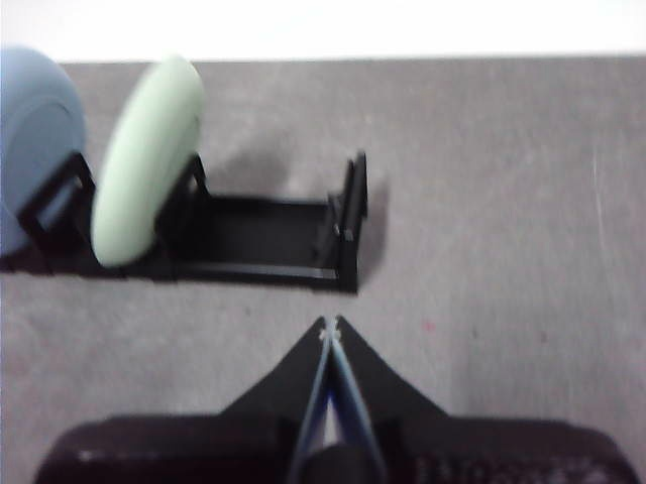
[request] Distance of the spot at (x=402, y=229) relative to the green plate at (x=142, y=162) (inches)?
[reply] The green plate at (x=142, y=162) and the spot at (x=402, y=229) are 10.0in apart.
[request] Of the spot at (x=402, y=229) and the green plate at (x=142, y=162), which has the smaller depth?
[reply] Measured from the camera, the closer of the spot at (x=402, y=229) and the green plate at (x=142, y=162) is the green plate at (x=142, y=162).
[request] Depth of the spot at (x=346, y=248) from the viewer (inches)?
[reply] The z-distance from the camera to the spot at (x=346, y=248) is 14.6in.
[request] Camera distance of the spot at (x=607, y=92) (inches)?
[reply] Seen from the camera, the spot at (x=607, y=92) lies at a depth of 24.4in.
[request] Tell me how far into the scene the spot at (x=576, y=266) sits, measured from the camera. Measure in inches.
[reply] The estimated depth of the spot at (x=576, y=266) from the camera is 16.4in.
[request] Depth to the spot at (x=69, y=431), please. Measure in inches.
[reply] In this image, the depth of the spot at (x=69, y=431) is roughly 13.5in.
[request] Depth reading at the spot at (x=457, y=47) (inches)?
[reply] The spot at (x=457, y=47) lies at roughly 28.7in from the camera.
